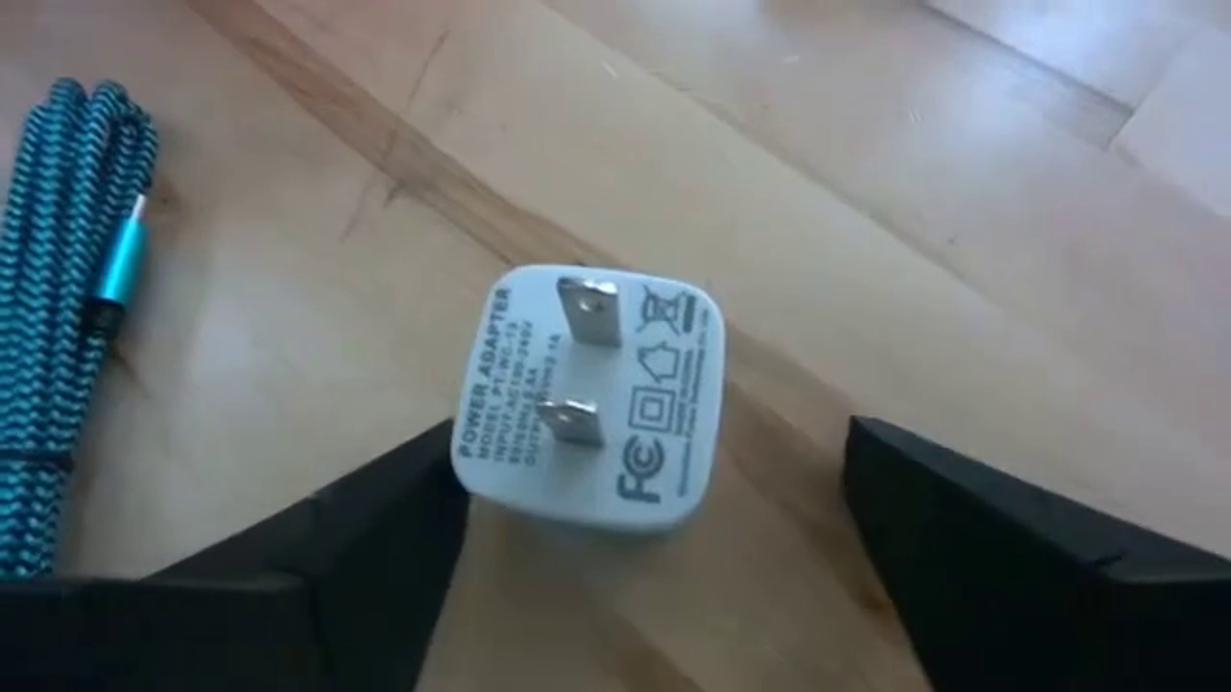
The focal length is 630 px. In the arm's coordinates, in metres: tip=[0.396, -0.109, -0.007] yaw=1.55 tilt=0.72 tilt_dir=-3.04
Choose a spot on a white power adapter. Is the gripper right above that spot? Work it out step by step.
White power adapter: pixel (587, 406)
Where the gripper would land: (672, 448)
Offset right in the image ~ -0.010 m
Offset up in the image ~ -0.002 m
Image right, in the arm's axes = (cos(yaw), sin(yaw)) = (cos(1.55), sin(1.55)) = (0.021, 1.000)
Image up, in the arm's axes = (-sin(yaw), cos(yaw)) = (-1.000, 0.021)
Move = offset right * image right + offset up * image up = -0.010 * (0.021, 1.000) + (-0.002) * (-1.000, 0.021) = (0.002, -0.010) m
Goal = tip + move = (0.396, -0.109) + (0.002, -0.010) = (0.398, -0.119) m
Length of the move = sqrt(0.002**2 + (-0.010)**2) = 0.010 m
Lined up (within 0.02 m)? 0.010 < 0.02, so yes
